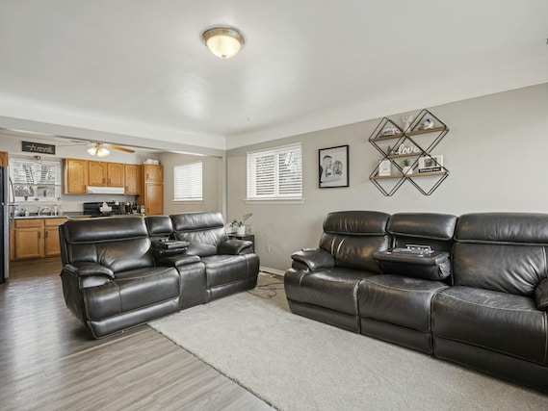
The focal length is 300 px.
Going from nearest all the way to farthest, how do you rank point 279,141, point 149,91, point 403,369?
point 403,369
point 149,91
point 279,141

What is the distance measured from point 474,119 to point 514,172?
67cm

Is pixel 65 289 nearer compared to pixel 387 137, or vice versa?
pixel 65 289

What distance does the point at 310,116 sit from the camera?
454 cm

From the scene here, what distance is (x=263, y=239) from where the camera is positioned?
536cm

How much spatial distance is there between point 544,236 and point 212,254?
366 centimetres

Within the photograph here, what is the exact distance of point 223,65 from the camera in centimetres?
288

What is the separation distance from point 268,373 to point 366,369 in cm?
72

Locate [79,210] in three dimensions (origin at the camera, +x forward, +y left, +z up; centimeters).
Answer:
(737, 482, -12)

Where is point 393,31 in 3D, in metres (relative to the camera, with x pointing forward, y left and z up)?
(2.30, -0.94, 1.36)

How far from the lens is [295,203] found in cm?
483

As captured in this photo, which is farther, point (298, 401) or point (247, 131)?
point (247, 131)

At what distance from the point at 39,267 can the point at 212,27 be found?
19.6 feet

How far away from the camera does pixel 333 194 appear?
4.33 meters

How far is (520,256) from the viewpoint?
2486 mm

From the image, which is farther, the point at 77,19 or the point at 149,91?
the point at 149,91

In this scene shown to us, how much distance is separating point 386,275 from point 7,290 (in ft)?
16.6

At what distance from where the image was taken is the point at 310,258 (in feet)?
10.7

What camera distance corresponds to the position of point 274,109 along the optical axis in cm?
421

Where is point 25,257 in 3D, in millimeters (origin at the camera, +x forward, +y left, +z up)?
(6157, 5140, -1076)

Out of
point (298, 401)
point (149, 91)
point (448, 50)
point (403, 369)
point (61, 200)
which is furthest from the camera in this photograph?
point (61, 200)

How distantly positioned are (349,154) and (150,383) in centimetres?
343

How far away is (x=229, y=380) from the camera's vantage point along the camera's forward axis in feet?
6.78
